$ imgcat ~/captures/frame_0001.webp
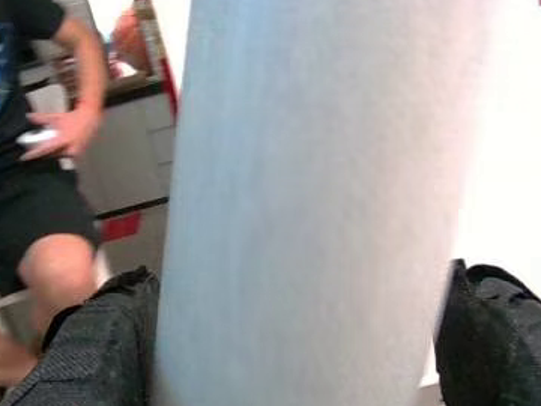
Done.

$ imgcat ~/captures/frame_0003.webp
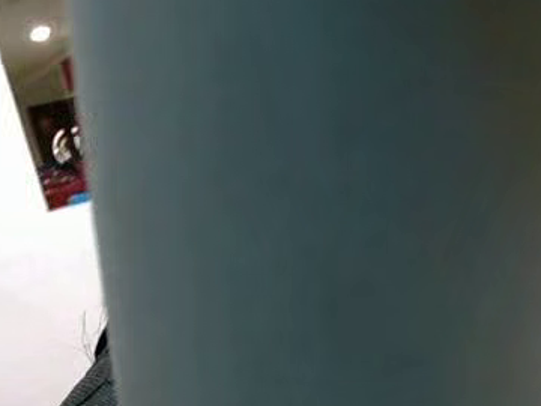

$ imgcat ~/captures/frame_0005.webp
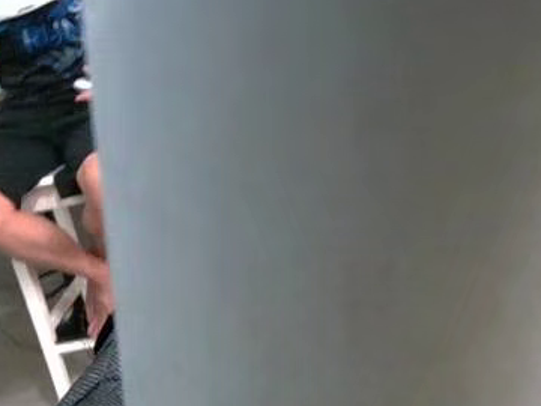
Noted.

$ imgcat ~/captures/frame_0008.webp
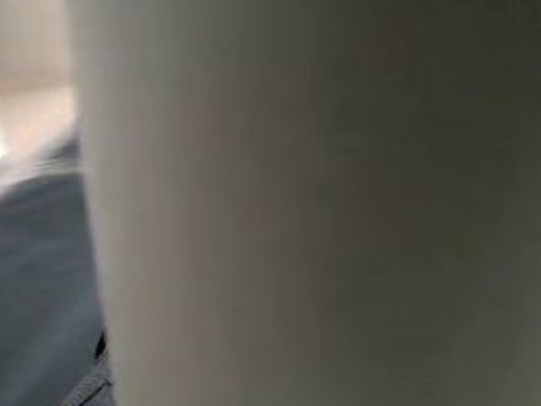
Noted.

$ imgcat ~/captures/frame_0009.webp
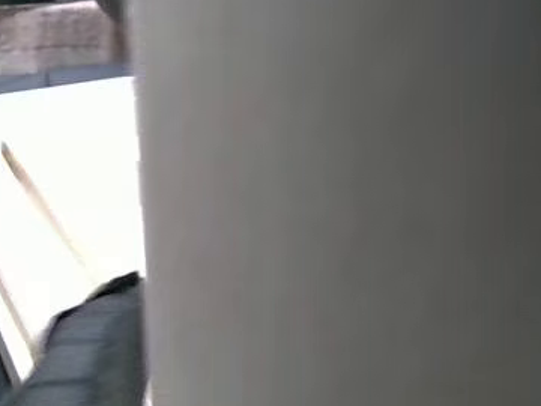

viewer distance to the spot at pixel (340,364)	5.3cm
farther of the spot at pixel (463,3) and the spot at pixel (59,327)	the spot at pixel (59,327)
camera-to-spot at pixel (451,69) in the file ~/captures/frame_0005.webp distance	3.9cm
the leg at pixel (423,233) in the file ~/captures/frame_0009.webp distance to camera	4.7cm
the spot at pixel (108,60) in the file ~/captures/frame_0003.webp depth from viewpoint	4.7cm
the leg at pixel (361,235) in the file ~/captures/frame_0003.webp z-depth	4.3cm
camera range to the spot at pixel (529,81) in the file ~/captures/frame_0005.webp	3.9cm
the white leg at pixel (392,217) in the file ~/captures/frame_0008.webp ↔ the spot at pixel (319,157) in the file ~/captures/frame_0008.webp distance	0.7cm
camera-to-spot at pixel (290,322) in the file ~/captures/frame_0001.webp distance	6.6cm
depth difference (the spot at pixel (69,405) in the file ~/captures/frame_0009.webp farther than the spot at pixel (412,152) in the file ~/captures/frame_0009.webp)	2.2cm
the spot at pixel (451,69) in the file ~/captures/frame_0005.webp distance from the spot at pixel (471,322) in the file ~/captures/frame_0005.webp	1.8cm
